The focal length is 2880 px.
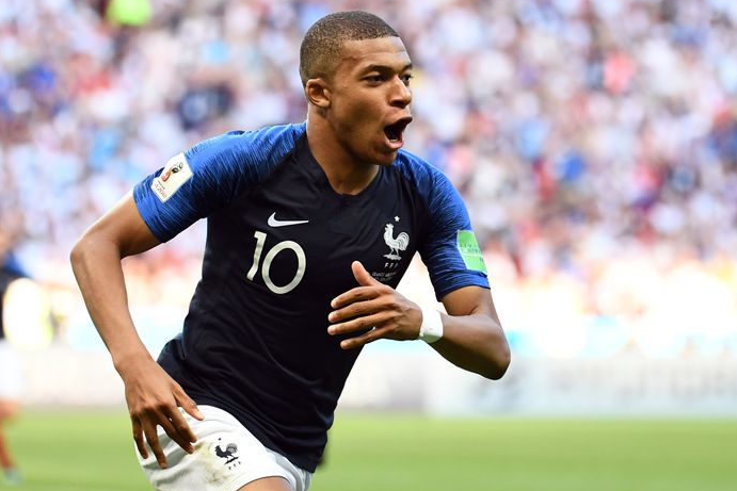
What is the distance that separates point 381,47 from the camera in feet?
32.9

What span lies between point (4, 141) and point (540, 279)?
9.09m

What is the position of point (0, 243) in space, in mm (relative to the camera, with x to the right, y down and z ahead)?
(-3507, -20, 27437)

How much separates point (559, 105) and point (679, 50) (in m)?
3.84

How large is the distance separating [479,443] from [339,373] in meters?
22.2

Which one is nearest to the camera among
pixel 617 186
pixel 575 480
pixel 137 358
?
pixel 137 358

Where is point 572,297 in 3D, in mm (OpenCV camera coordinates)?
(3078, 790, 43502)

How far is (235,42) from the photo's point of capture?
1945 inches

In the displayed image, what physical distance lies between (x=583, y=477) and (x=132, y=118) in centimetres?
2233

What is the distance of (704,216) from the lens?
161ft

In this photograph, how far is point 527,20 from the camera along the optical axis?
5287 cm

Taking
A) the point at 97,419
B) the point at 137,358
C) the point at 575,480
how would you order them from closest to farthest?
the point at 137,358
the point at 575,480
the point at 97,419

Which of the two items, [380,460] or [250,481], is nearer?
[250,481]

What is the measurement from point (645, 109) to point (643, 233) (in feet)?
15.0

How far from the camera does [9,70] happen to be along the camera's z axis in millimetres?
47683

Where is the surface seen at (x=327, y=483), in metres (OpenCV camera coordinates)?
(-0.35, 2.06, 24.94)

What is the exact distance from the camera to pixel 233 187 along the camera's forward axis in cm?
1008

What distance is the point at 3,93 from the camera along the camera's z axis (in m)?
47.3

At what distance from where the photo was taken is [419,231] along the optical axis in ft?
35.1

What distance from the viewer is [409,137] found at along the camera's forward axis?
48592mm

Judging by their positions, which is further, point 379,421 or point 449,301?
point 379,421

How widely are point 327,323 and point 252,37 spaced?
3967 cm

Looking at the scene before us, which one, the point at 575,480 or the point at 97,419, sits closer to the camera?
the point at 575,480
